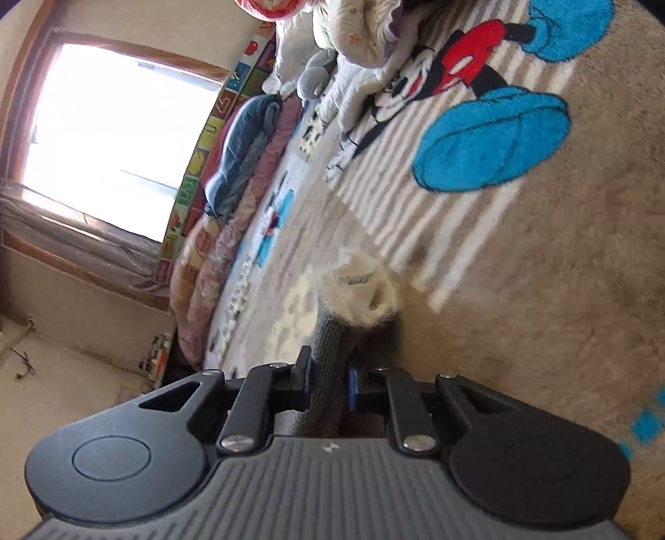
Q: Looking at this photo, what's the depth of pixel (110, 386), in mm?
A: I'd estimate 1879 mm.
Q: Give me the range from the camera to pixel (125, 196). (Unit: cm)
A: I'd say 154.7 cm.
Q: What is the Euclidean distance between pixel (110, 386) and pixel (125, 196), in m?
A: Straight line: 1.456 m.
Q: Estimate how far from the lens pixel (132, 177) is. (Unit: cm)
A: Around 153.6 cm.
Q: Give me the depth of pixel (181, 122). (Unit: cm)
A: That's 149.1 cm.
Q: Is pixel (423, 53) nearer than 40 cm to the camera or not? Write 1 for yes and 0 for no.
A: 1
